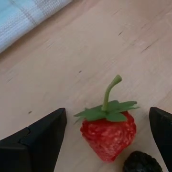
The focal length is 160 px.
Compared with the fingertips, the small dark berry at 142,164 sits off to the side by 2.3 centimetres to the right.
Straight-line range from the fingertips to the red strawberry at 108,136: 2.7 centimetres.
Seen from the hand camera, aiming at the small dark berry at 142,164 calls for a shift down.
